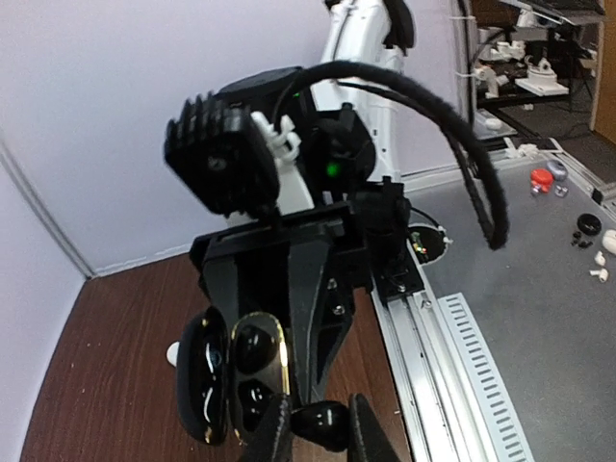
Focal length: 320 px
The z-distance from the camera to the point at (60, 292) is 64 cm.
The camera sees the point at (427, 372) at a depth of 37 cm.
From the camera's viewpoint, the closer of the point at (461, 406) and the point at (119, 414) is the point at (461, 406).
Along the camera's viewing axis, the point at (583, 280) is 38 cm out.
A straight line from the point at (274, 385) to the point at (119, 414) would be 48 cm long.
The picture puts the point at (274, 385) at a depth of 11 cm.
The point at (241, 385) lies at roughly 11 cm from the camera.
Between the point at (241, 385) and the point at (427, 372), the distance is 33 cm.
